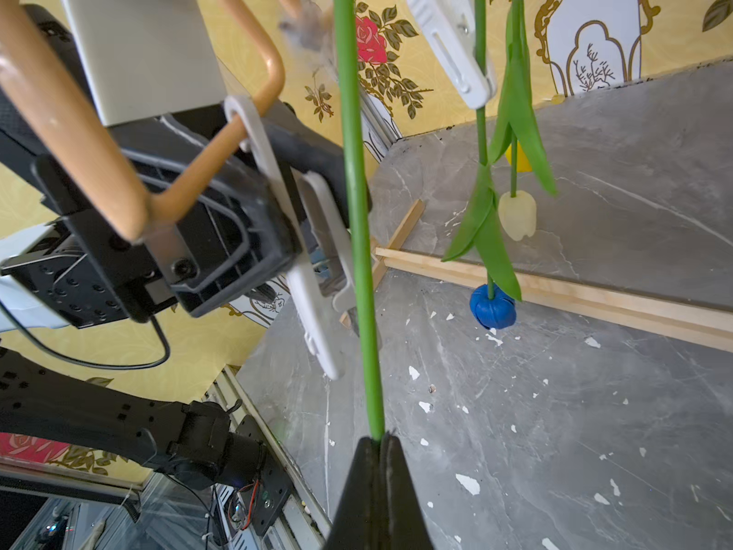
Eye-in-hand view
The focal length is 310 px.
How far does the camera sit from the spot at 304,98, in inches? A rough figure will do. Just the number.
31
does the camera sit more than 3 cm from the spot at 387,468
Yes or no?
Yes
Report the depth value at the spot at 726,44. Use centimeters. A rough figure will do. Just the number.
41
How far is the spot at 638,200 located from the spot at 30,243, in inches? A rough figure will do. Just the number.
23
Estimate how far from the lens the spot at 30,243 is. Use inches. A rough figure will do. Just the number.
9
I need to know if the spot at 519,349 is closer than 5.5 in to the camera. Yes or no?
No
